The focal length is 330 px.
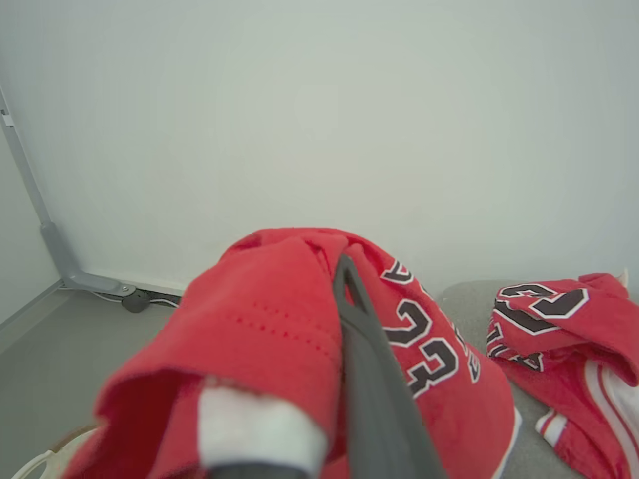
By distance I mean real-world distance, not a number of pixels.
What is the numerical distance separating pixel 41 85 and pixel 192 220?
0.35 metres

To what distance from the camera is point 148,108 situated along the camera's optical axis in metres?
0.56

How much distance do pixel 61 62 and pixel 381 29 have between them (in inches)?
21.09

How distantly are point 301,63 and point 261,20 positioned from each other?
7.7 cm

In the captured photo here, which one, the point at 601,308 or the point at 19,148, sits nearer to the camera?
the point at 601,308

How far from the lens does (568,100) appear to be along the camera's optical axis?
1.394 feet

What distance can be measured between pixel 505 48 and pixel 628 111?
182 millimetres

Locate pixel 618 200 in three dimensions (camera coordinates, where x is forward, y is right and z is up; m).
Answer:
(0.478, 0.443, 0.058)

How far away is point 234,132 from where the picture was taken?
55.0 centimetres

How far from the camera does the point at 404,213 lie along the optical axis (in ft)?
1.85

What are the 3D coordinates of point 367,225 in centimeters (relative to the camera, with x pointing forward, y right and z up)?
(59.1, 8.7, 2.6)

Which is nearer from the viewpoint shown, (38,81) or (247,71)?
(247,71)

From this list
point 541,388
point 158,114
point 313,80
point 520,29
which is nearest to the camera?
point 541,388

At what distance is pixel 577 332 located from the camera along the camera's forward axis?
0.23 meters

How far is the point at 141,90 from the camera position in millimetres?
541

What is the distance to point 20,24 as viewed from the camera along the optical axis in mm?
513

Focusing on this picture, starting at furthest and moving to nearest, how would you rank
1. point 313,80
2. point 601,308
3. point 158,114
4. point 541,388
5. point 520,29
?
point 158,114, point 313,80, point 520,29, point 541,388, point 601,308

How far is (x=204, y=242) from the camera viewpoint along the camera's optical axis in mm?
680

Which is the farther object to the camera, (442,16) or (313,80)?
(313,80)

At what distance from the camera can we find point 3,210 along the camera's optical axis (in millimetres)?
610

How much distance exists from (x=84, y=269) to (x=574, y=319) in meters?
0.93

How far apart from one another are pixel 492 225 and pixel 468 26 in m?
0.30

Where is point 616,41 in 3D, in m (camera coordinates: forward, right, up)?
(0.375, 0.354, 0.236)
